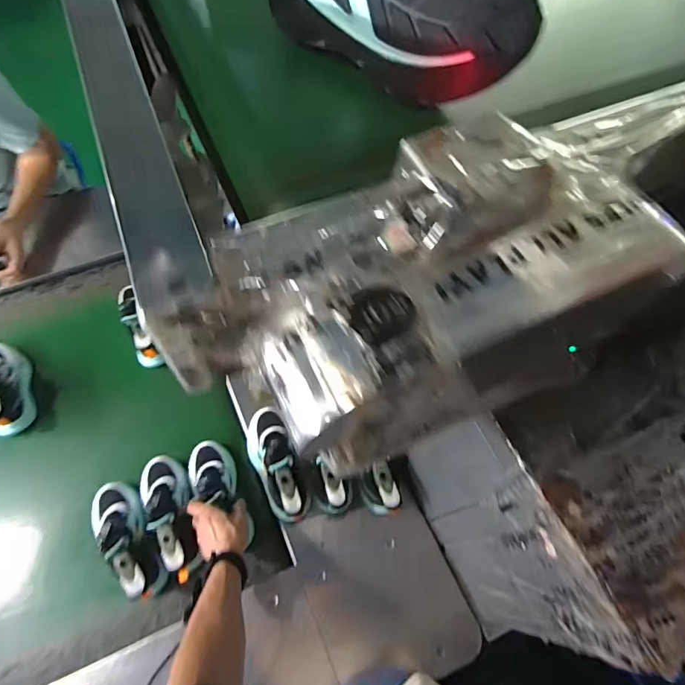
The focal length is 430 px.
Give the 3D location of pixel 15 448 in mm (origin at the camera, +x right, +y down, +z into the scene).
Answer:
(-658, 214, 835)

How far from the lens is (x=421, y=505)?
0.771 metres

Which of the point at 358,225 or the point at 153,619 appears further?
the point at 153,619

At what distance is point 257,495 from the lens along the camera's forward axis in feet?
2.640

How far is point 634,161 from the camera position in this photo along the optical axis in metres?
0.284

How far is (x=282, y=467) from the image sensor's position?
2.311ft

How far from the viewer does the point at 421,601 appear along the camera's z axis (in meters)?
0.727

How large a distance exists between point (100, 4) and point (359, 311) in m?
0.339

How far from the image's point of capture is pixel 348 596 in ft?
2.380

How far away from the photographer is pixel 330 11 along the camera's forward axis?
0.307 metres

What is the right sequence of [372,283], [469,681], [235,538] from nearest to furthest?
[372,283], [235,538], [469,681]

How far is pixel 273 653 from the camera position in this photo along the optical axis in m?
0.675

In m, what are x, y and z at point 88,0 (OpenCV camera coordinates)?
(-0.202, -0.270, 0.339)

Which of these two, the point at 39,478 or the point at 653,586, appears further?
the point at 39,478

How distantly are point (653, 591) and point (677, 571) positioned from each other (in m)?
0.032

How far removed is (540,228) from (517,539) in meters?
0.374

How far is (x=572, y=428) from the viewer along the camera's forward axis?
0.441 metres

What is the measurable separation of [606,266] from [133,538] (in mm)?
760

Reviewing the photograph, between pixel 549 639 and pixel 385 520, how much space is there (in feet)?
1.053

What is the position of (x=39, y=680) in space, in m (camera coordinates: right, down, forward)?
(-0.476, 0.531, 0.648)

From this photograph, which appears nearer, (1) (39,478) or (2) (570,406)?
(2) (570,406)

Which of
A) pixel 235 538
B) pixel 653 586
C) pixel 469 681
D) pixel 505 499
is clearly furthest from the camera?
pixel 469 681

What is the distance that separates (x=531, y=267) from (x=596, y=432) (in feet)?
0.936
